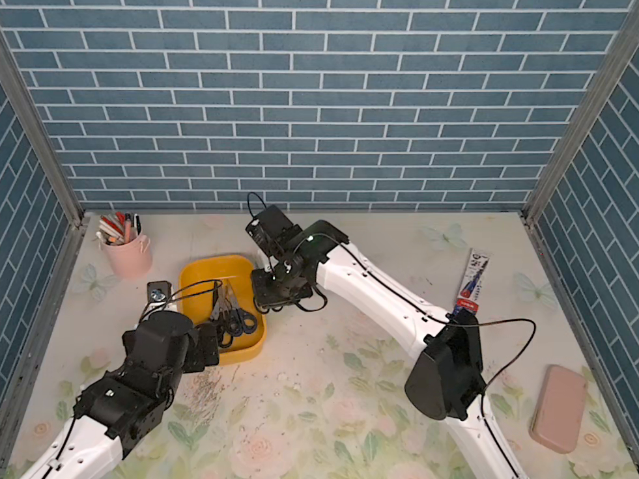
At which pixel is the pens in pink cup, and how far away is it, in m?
(119, 228), 1.064 m
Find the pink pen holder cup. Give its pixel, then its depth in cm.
(132, 260), 107.1 cm
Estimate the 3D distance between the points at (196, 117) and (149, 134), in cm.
11.8
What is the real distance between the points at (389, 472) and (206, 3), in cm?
89.9
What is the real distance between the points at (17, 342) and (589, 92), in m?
1.32
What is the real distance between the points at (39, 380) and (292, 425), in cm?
50.8
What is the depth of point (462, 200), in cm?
126.3
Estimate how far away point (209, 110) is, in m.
1.04
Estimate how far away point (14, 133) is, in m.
1.00
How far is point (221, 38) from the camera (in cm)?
91.7
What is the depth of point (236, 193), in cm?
122.6
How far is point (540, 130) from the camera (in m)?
1.09
